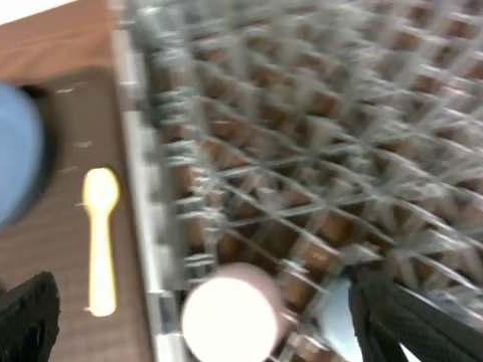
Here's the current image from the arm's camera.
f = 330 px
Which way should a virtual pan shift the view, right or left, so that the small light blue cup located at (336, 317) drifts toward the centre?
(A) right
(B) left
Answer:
A
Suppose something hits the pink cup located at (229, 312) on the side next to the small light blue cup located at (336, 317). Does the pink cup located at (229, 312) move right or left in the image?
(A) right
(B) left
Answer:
B
